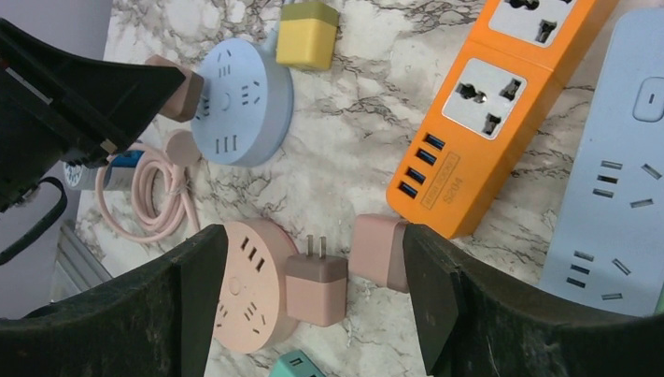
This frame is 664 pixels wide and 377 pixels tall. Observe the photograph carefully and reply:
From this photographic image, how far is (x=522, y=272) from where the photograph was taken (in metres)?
0.22

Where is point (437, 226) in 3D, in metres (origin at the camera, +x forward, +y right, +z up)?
(0.222, 0.058, -0.021)

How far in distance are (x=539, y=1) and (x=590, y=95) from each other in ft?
0.18

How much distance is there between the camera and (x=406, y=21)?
0.27 m

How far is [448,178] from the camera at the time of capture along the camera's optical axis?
8.60 inches

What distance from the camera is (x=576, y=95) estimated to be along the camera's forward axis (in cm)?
20.7

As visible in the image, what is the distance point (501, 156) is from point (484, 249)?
61 millimetres

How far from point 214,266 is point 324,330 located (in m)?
0.20

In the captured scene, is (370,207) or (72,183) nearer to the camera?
(370,207)

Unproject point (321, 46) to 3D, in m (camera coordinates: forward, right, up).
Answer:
(0.296, -0.007, 0.104)

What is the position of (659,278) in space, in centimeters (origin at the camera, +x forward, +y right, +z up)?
(16.2, 13.3, -3.6)

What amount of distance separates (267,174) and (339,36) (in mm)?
130

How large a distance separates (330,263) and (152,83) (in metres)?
0.19

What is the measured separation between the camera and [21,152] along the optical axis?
9.63 inches

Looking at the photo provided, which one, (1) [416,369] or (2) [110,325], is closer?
(2) [110,325]

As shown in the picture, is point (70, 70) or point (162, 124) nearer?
point (70, 70)

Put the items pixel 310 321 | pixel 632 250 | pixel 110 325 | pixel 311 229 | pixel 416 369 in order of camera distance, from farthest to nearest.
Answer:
pixel 311 229 > pixel 310 321 > pixel 416 369 > pixel 632 250 > pixel 110 325

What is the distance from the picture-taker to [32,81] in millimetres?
248

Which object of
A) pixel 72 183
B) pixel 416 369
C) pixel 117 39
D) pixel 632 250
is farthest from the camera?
pixel 117 39

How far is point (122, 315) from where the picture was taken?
74mm

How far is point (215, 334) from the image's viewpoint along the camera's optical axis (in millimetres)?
351

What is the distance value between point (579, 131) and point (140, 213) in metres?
0.43

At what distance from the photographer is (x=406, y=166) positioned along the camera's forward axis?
235 millimetres
